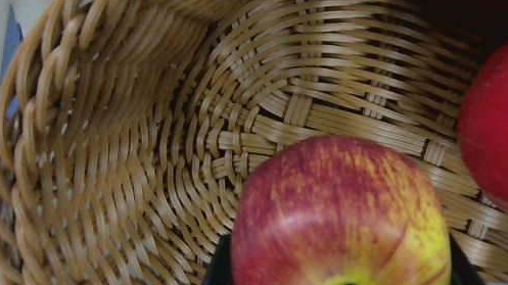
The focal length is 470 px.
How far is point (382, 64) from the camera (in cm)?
19.5
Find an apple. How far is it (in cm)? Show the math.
Position in the image: (341, 238)
Opposite edges: (232, 233), (448, 233)
Size in the image = 448 − 232 = 216 px
Physical size ≈ 6.2 cm
Depth = focal length × physical size / size in the image = 470 × 6.2 / 216 = 13.5 cm
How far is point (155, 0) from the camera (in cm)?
14.5
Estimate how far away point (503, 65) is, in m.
0.163
